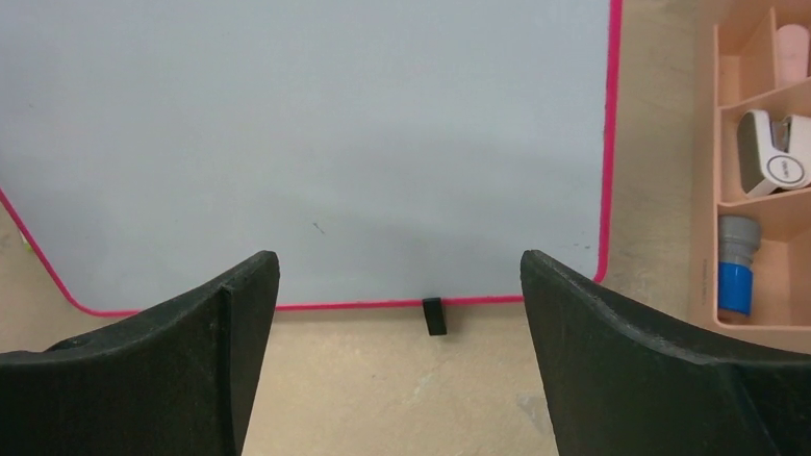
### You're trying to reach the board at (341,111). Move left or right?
Left.

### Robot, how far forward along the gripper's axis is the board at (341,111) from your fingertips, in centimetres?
Around 12.8 centimetres.

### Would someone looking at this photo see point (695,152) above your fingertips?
Yes.

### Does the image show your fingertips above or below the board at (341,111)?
Below.

